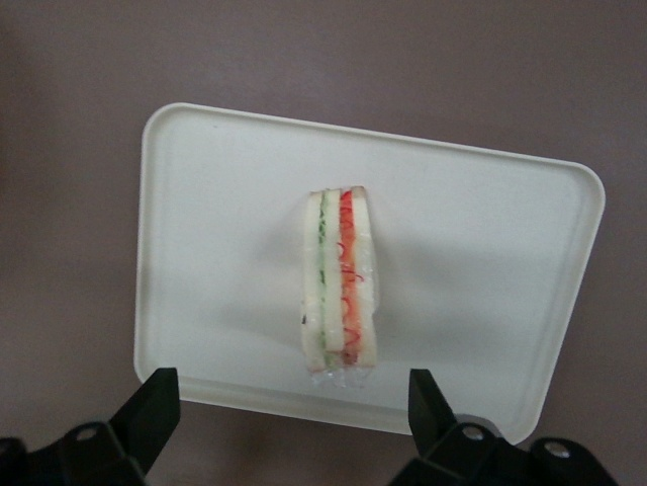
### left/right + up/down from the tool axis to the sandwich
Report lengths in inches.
1.0 inches to the right, 0.3 inches up

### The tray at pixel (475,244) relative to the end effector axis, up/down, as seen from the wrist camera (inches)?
1.0 inches up

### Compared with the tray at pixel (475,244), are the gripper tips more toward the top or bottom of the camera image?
Bottom

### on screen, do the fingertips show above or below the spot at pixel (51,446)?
Above

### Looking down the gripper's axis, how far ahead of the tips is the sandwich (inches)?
4.2 inches

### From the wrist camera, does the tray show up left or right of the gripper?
Right

